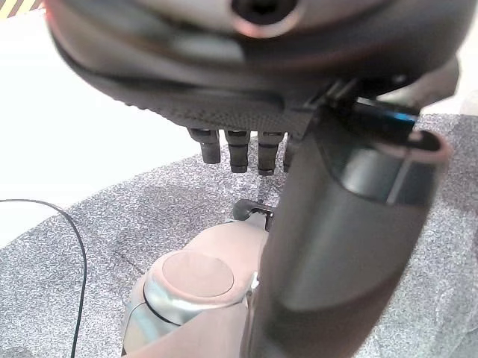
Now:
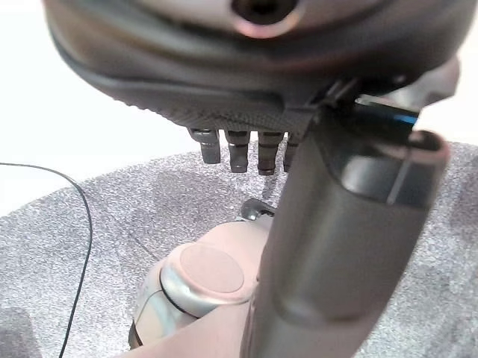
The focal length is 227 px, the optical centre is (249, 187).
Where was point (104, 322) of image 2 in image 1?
[109, 349]
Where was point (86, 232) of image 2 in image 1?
[78, 258]
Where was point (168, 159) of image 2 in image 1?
[152, 173]
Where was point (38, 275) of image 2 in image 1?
[36, 310]
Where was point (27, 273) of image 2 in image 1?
[24, 309]
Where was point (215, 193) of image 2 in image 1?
[204, 199]
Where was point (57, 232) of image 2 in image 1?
[50, 263]
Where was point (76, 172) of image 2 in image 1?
[61, 199]
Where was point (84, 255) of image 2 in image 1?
[79, 282]
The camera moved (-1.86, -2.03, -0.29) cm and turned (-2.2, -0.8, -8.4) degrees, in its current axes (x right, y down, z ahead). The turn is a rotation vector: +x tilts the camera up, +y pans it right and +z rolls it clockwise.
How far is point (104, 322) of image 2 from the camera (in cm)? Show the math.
Same point in image 1: (109, 349)
Lens distortion: small
Corrected for the turn = (109, 349) rotated by (2.2, 0.8, 8.4) degrees = (96, 314)
Shift in x = 96 - 104 = -8 px, too small to triangulate
Depth by eye ≈ 55.9 cm
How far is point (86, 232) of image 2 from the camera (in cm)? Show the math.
Same point in image 1: (78, 258)
Lens distortion: small
Corrected for the turn = (78, 258) rotated by (2.2, 0.8, 8.4) degrees = (77, 223)
Shift in x = 77 - 86 = -9 px, too small to triangulate
Depth by eye ≈ 54.9 cm
